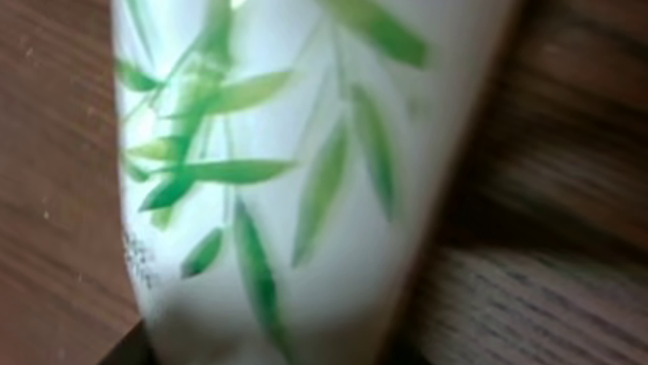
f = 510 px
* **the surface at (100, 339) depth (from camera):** 0.20m.
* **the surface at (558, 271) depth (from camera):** 0.10m.
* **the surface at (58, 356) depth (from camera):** 0.22m.
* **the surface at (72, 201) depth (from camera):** 0.16m.
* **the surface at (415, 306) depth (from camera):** 0.12m.
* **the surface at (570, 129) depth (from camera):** 0.09m.
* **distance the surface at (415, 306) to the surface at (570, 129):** 0.05m.
